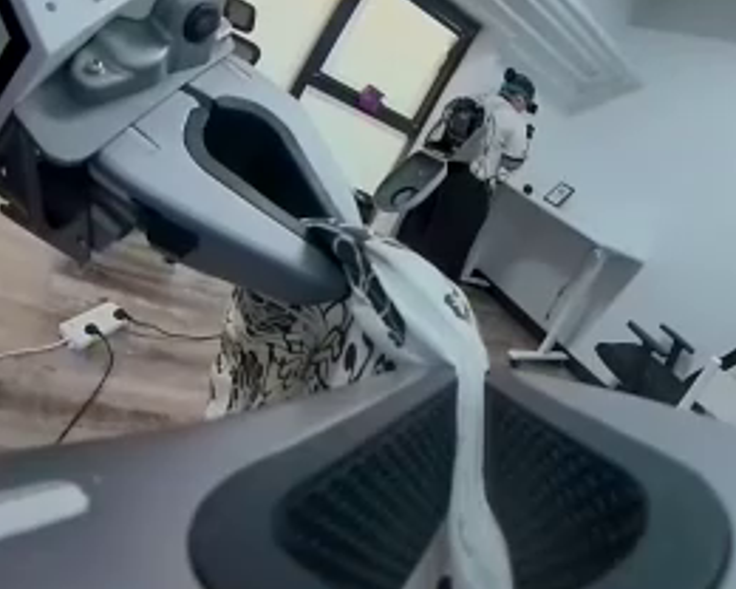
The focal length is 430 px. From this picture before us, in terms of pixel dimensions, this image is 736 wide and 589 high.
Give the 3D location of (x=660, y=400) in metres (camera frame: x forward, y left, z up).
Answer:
(1.681, -1.254, -0.549)

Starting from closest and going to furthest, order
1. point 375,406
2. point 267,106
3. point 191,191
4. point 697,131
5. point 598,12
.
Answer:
point 375,406 → point 191,191 → point 267,106 → point 697,131 → point 598,12

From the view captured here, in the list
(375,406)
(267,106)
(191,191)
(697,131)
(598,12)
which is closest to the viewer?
(375,406)

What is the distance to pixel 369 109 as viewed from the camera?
8.721 feet

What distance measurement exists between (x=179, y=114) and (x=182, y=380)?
1.39 meters

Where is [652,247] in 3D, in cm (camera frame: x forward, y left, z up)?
(230.4, -175.1, 20.9)

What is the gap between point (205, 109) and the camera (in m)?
0.15

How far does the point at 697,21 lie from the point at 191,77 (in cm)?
348.6

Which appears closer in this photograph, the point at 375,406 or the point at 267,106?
the point at 375,406

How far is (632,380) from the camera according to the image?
5.971ft

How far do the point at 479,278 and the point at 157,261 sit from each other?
2419 millimetres

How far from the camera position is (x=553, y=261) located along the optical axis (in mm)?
2900

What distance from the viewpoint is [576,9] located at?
1.86 meters

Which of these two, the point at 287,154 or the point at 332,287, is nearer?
the point at 332,287

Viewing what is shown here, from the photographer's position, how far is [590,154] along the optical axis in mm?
2755

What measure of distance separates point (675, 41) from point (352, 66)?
2363mm

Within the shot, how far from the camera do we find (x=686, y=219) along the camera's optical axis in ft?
6.95

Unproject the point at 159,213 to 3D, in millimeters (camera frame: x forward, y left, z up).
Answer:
(138, 68, 23)

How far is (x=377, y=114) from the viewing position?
2714mm

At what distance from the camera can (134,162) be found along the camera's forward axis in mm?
131

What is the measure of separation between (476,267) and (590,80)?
181.7 centimetres

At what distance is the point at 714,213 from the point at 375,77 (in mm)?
2331
